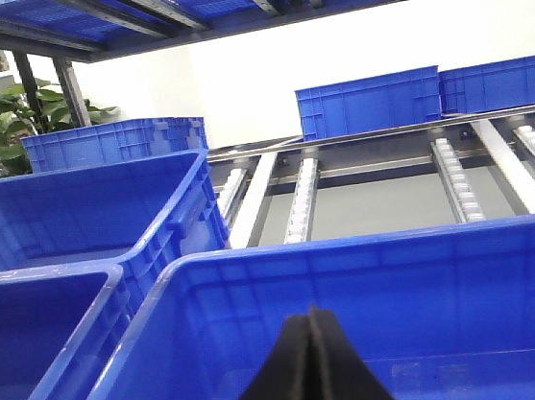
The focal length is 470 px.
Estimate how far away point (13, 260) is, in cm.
84.9
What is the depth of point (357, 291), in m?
0.465
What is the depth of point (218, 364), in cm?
52.2
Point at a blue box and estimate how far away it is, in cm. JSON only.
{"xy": [524, 81], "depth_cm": 152.6}
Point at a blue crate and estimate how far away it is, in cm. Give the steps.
Pixel: (394, 100)
Endpoints: (300, 116), (438, 92)
Size in pixels = sqrt((438 - 300)**2 + (116 - 92)**2) = 140 px
Actual size ~ 38.7 cm
Depth = focal length * actual size / size in pixels = 470 * 38.7 / 140 = 129.9 cm
